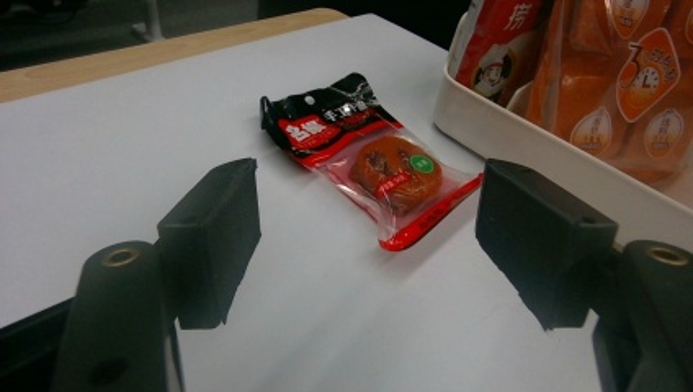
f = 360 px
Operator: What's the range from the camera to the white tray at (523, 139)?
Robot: About 25.5 centimetres from the camera.
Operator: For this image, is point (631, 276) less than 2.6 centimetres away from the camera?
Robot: Nope
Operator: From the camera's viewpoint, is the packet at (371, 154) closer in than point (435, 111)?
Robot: Yep
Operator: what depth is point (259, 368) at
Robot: Its depth is about 15.4 centimetres.
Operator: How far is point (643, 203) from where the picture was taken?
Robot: Point (643, 203) sits about 22.0 centimetres away.
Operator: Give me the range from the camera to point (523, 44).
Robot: About 26.3 centimetres.
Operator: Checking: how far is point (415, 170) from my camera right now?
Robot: Point (415, 170) sits about 23.5 centimetres away.
